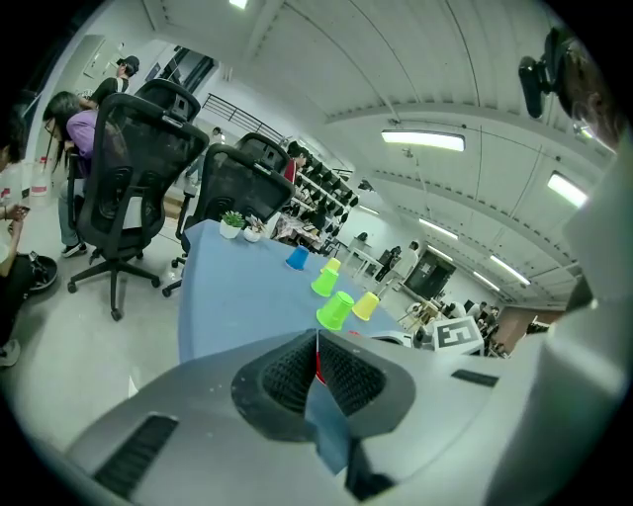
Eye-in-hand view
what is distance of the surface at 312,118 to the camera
241 cm

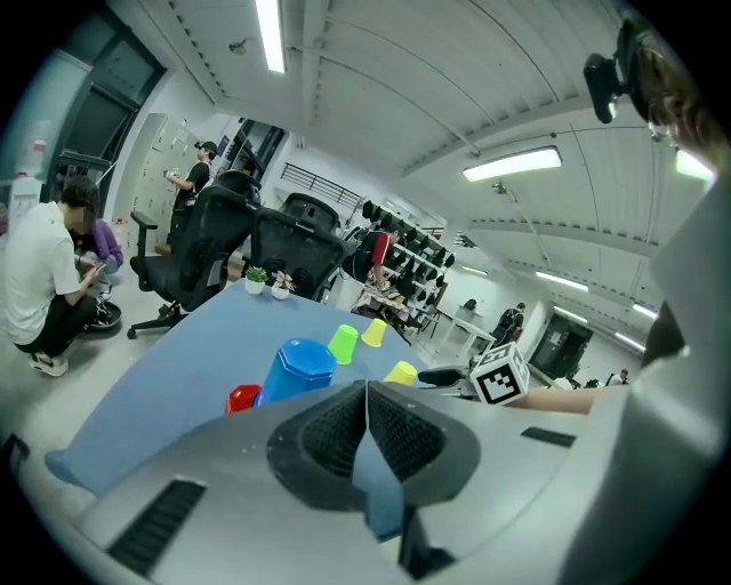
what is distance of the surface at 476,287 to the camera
489 cm

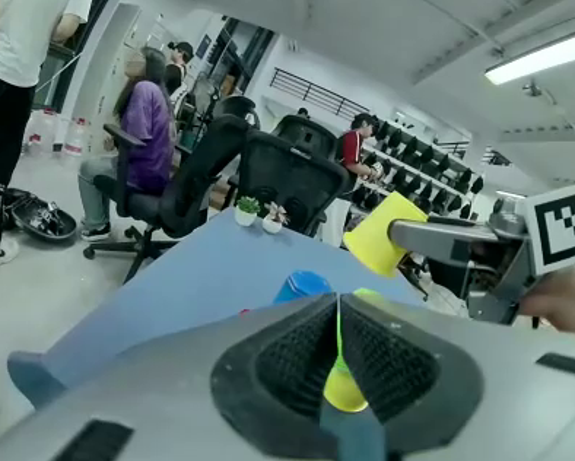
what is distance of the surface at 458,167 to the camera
235 cm

